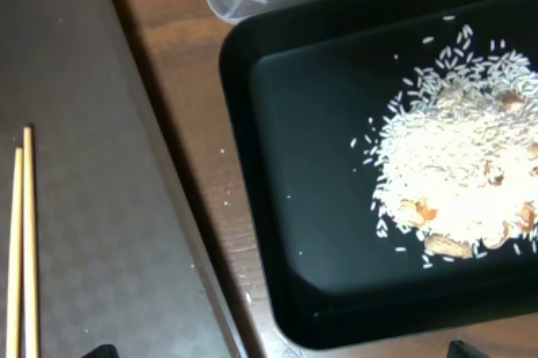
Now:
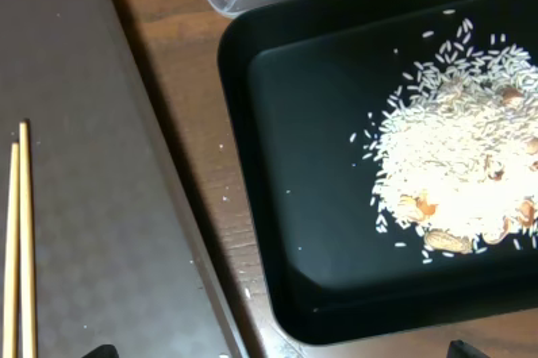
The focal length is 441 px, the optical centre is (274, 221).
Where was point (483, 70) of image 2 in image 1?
[483, 76]
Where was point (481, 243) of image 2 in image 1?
[482, 248]
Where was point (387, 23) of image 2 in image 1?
[387, 29]
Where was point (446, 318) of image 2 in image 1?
[447, 322]
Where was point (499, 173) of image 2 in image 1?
[499, 178]
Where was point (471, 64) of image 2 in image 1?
[470, 69]
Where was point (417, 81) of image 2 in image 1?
[417, 87]
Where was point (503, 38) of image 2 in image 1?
[503, 44]
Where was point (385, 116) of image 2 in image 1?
[386, 122]
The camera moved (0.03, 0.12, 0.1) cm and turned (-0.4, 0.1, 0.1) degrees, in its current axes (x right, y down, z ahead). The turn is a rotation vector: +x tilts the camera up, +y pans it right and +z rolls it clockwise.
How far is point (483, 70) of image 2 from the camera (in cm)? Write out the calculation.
Same point in image 1: (483, 76)
Lens distortion: small
Without the rotation = (483, 76) rotated by (0.4, -0.1, -0.1) degrees = (482, 72)
Parallax in y = 72 - 70 = 2 px, too small to triangulate
Depth by eye ≈ 25.7 cm
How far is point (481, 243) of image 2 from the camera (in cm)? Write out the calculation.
Same point in image 1: (482, 248)
Lens distortion: small
Without the rotation = (482, 248) rotated by (0.4, -0.1, -0.1) degrees = (481, 245)
Parallax in y = 245 - 243 = 2 px, too small to triangulate
Depth by eye ≈ 26.5 cm
